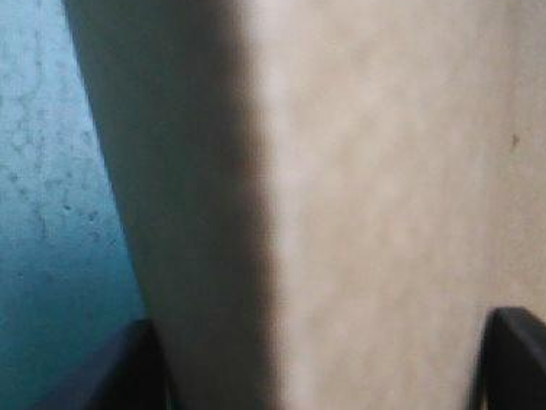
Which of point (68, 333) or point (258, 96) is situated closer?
point (258, 96)

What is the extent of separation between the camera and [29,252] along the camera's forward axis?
279mm

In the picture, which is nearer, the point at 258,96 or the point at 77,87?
the point at 258,96

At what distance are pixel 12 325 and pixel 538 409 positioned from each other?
219mm

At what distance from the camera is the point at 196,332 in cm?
9.3

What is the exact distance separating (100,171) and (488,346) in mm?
212

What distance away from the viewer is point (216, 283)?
0.281ft

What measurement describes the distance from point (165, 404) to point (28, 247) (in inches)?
7.00

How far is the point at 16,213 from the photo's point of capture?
28.1cm

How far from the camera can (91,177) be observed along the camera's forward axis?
0.294 meters

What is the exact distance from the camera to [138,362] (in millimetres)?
105

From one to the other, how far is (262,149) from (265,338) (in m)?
0.023

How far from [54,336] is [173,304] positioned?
195 millimetres

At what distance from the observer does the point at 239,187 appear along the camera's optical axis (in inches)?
3.10

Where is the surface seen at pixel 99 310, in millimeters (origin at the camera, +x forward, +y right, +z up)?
(283, -67, -41)

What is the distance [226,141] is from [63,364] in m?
0.220

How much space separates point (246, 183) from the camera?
78 mm

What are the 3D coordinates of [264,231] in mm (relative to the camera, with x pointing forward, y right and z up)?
(80, -1, -3)

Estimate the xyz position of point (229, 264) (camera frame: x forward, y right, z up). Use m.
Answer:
(0.083, -0.005, -0.007)

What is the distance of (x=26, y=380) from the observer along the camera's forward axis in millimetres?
269
